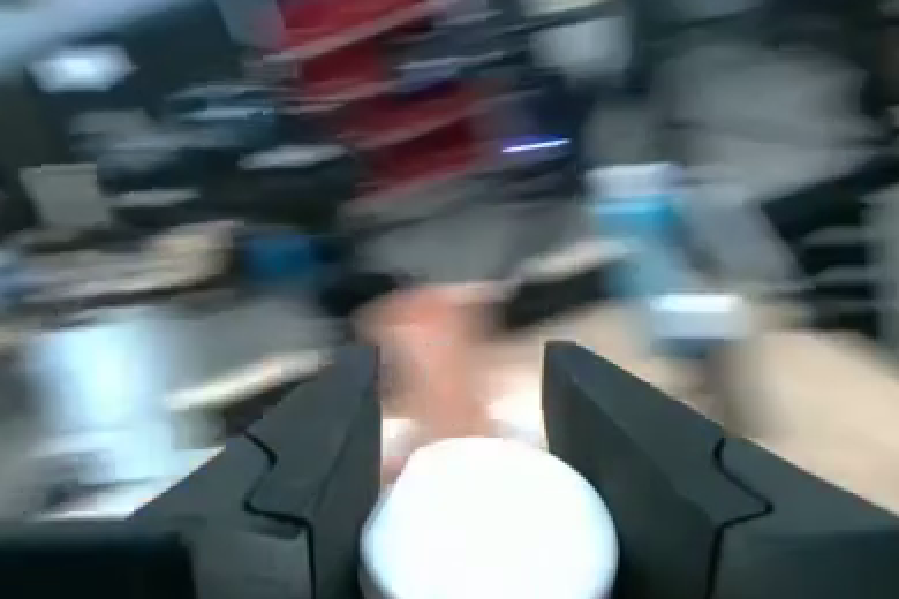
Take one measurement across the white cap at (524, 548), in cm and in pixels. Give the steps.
Actual span ≈ 2.6 cm
Endpoints: (363, 548), (616, 548)
Apparent span = 616 - 363 = 253 px
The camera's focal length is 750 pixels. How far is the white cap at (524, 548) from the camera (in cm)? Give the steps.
Distance from the camera = focal length * actual span / apparent span = 750 * 2.6 / 253 = 7.7 cm
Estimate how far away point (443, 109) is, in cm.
419.1
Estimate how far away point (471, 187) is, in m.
4.205
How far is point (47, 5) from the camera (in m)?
4.368
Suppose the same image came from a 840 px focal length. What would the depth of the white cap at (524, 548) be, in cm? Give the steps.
Distance from the camera = focal length * actual span / apparent span = 840 * 2.6 / 253 = 8.6 cm
